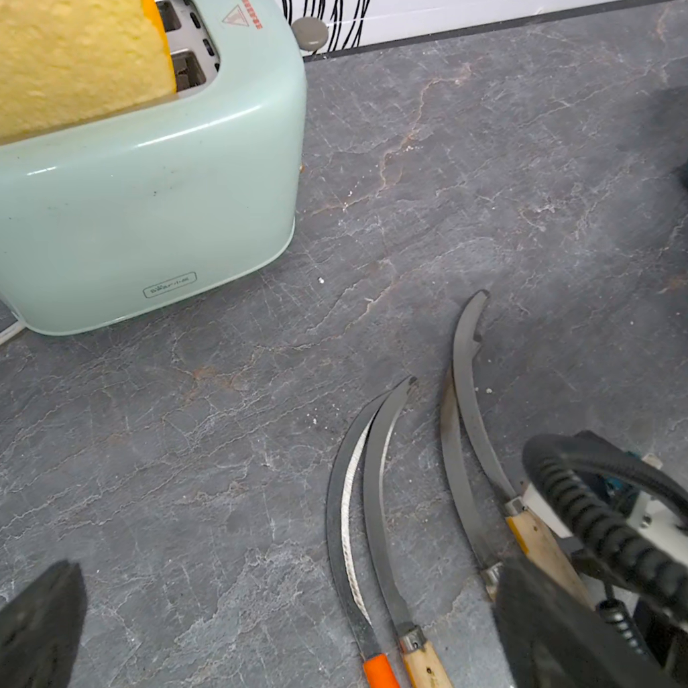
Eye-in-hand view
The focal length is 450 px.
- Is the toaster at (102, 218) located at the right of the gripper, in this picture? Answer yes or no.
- no
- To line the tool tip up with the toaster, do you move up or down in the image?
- up
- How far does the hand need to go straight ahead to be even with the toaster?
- around 17.9cm
